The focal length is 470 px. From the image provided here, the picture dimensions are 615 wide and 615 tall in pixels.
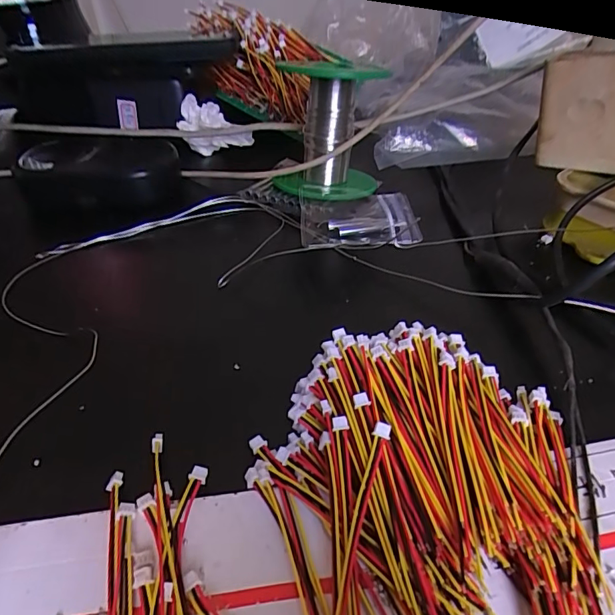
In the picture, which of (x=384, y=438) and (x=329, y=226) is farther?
(x=329, y=226)

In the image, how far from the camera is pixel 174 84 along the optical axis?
13.04 inches

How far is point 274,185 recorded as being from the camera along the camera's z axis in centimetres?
29.8

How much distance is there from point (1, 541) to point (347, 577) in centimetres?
10.5

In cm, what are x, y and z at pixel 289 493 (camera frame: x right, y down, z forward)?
(-0.6, 5.9, 14.9)

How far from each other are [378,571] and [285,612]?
27 mm

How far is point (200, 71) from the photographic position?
1.009ft

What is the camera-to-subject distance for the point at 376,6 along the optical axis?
38.0 centimetres

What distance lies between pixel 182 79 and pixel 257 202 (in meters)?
0.108

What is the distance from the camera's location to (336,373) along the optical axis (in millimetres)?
163

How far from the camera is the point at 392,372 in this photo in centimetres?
17.1

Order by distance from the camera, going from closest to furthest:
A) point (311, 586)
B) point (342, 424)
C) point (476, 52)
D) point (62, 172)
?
point (311, 586) < point (342, 424) < point (62, 172) < point (476, 52)

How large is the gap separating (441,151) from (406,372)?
0.193 meters

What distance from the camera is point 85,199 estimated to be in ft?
0.940

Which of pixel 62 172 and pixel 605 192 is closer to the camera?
pixel 605 192

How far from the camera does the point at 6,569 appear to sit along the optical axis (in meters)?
0.136

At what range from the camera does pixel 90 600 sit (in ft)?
0.419

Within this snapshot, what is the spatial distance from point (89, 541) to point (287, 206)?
0.210 m

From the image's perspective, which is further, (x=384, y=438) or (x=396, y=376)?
(x=396, y=376)

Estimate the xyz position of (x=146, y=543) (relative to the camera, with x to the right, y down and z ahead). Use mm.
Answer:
(-47, 69, 138)

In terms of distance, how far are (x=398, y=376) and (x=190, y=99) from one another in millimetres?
267

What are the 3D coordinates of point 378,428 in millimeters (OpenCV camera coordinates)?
(22, 38, 146)

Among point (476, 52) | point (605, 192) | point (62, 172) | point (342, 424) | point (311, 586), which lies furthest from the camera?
point (476, 52)
